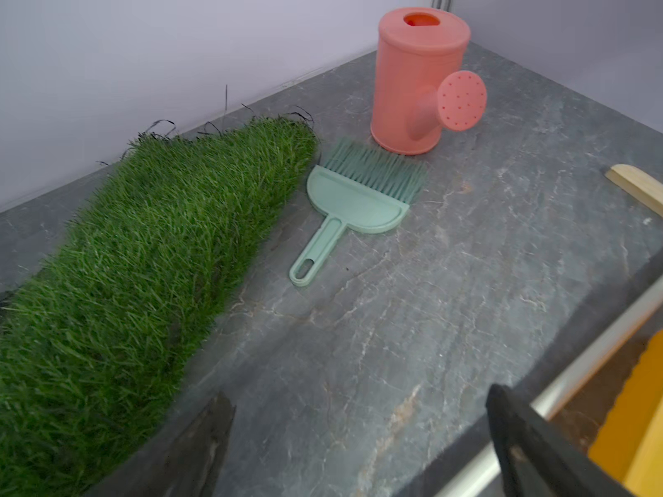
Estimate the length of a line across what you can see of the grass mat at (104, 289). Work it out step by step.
Physical size ≈ 13.7 cm
Endpoints: (49, 257), (201, 346)
Size in pixels = √((201 - 49)² + (346 - 257)²) = 176 px
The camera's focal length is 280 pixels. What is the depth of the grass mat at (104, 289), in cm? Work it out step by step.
Distance = focal length × physical size / size in pixels = 280 × 13.7 / 176 = 21.8 cm
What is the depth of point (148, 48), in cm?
33.3
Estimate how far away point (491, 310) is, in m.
0.26
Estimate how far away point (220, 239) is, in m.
0.23
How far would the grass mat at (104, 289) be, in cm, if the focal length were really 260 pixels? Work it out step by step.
Distance = focal length × physical size / size in pixels = 260 × 13.7 / 176 = 20.2 cm
